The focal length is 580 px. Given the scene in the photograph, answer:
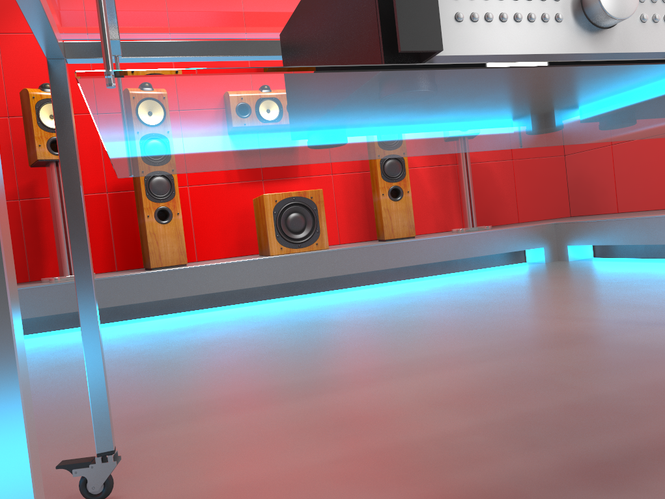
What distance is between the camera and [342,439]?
100 centimetres

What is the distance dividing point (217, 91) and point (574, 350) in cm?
126

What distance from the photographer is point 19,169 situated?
3.49m

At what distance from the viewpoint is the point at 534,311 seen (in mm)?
2019

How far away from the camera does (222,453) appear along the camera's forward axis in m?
1.00

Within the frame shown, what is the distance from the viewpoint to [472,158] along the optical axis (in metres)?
4.44

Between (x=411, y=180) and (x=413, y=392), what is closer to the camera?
(x=413, y=392)

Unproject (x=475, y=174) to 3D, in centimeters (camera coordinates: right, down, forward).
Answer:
(110, -58, 444)

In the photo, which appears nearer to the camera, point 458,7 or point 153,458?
point 458,7

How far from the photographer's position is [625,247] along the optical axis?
3447 mm

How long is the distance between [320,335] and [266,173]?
2.14 metres

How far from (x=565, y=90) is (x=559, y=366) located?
88 centimetres

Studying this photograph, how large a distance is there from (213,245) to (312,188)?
791mm

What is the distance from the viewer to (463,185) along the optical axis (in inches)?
153

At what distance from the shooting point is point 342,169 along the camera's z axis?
412 centimetres

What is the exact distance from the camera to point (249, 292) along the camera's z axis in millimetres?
3320

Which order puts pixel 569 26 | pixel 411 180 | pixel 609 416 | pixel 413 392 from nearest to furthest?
pixel 569 26
pixel 609 416
pixel 413 392
pixel 411 180

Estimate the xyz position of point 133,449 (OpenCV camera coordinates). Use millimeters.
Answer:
(-368, 370, 1070)

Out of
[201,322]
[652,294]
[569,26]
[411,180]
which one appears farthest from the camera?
[411,180]

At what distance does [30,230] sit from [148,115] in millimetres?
3457

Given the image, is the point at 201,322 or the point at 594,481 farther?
the point at 201,322

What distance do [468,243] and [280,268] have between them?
1.18 meters

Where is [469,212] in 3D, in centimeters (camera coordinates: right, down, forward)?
(92, -25, 386)
